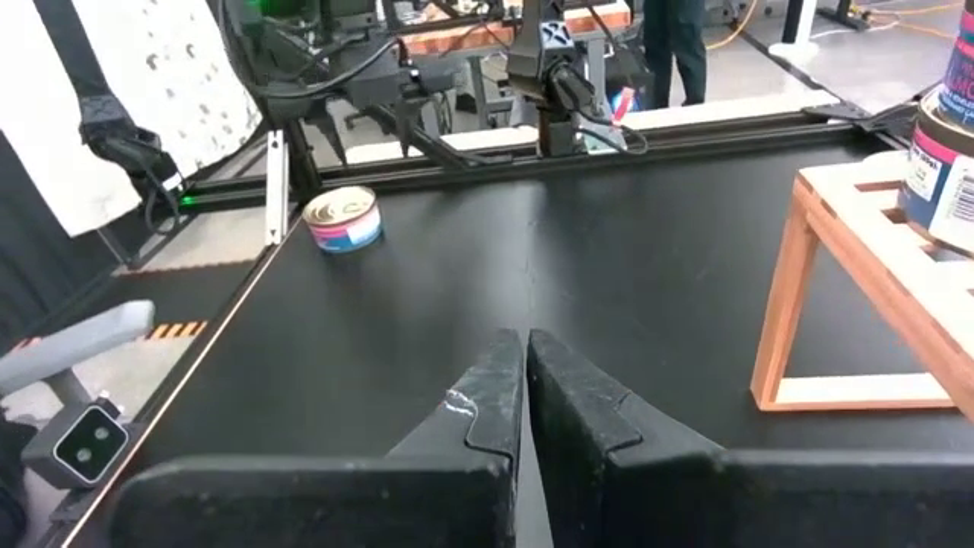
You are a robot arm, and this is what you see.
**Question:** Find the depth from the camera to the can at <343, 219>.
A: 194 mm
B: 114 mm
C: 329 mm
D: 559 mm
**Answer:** D

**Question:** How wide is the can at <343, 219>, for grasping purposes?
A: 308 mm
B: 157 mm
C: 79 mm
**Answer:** C

